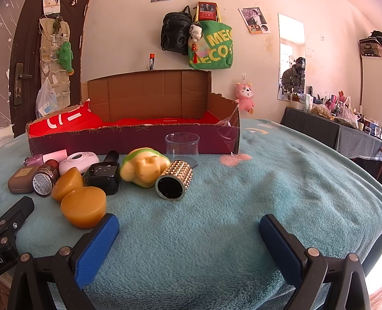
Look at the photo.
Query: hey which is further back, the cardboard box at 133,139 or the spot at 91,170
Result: The cardboard box at 133,139
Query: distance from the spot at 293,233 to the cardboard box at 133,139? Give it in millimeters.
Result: 205 millimetres
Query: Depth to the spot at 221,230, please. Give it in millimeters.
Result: 104 millimetres
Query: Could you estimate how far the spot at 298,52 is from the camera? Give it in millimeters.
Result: 1127 millimetres
